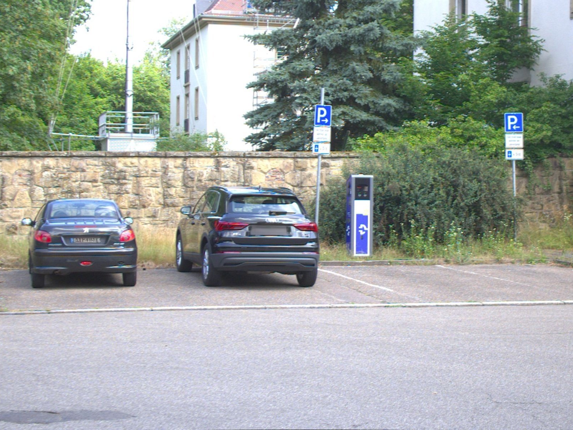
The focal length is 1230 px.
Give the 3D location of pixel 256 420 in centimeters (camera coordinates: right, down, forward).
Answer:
(-19, 128, 774)

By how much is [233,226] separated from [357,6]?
12621 mm

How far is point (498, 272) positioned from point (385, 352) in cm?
1167

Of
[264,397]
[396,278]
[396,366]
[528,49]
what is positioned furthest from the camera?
[528,49]

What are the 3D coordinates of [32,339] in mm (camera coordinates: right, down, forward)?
(-2505, 1222, 12148)

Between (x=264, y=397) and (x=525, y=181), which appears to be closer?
(x=264, y=397)

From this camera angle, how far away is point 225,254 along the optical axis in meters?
19.1

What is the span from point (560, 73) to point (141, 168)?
11948mm

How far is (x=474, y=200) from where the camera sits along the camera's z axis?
25254mm

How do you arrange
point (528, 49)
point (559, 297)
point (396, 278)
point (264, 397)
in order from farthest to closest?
point (528, 49), point (396, 278), point (559, 297), point (264, 397)

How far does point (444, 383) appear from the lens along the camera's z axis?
9.21 meters

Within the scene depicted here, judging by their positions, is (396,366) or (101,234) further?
(101,234)

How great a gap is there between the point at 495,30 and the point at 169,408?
2495 centimetres

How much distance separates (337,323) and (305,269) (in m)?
5.52

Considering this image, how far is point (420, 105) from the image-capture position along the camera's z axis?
29635 millimetres

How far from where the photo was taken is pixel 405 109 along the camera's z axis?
29534 millimetres

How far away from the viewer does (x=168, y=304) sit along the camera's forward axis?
665 inches

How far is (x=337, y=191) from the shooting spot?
1000 inches

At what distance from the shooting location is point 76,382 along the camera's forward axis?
9030 mm

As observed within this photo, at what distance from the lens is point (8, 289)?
58.2ft

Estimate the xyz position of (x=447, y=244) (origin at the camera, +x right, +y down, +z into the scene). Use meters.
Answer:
(3.30, 0.60, 25.11)

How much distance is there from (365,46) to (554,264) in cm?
779

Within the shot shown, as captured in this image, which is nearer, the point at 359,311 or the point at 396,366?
the point at 396,366
